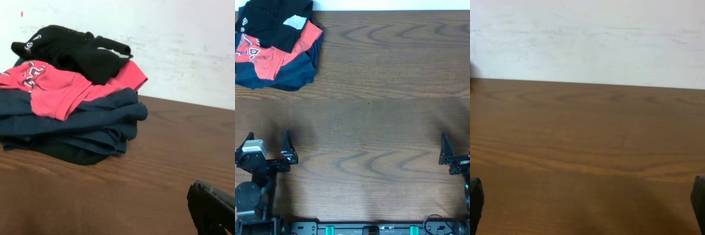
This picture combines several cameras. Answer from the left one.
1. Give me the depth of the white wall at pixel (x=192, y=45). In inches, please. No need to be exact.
23 inches.
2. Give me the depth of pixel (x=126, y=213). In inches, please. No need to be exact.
11 inches.
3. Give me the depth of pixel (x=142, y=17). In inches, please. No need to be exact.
21 inches.
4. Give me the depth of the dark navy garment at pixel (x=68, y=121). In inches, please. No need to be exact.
12 inches.
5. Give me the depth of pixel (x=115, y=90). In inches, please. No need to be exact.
14 inches.
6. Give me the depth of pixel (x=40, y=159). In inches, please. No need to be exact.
13 inches.
